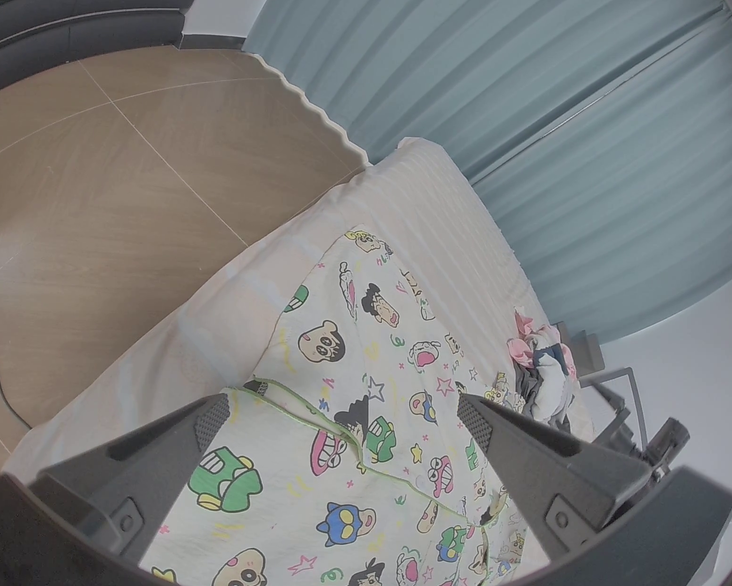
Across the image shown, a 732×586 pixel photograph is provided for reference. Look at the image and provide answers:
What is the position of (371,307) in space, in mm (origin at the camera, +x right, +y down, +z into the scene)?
(6, 17, 289)

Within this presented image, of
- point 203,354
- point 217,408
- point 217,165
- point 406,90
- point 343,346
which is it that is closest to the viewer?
point 217,408

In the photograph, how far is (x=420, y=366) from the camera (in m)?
0.304

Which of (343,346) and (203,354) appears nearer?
(203,354)

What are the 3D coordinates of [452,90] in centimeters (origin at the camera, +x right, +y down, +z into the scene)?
(45.3, -99.2, 96.0)

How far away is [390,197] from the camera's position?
0.448 meters

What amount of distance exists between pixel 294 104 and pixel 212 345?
58.98 inches

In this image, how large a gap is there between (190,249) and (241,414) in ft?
1.881

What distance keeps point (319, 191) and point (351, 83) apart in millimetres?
747

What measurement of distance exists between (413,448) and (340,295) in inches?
7.50

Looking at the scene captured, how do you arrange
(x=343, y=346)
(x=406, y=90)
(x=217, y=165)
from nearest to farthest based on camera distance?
1. (x=343, y=346)
2. (x=217, y=165)
3. (x=406, y=90)

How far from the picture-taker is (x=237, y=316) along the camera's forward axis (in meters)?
0.190

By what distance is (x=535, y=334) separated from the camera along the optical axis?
0.659m

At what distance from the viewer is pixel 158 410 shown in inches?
4.82

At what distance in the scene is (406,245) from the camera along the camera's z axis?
0.412 meters

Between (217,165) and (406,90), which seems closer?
(217,165)

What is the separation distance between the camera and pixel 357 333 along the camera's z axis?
0.252 metres

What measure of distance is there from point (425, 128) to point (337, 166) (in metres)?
0.524

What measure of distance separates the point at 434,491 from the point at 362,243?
12.62 inches

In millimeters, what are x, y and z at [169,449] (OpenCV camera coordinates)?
(-54, 45, 49)

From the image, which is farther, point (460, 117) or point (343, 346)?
point (460, 117)

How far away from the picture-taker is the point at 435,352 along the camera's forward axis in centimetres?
33.5

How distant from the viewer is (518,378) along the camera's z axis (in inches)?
21.71
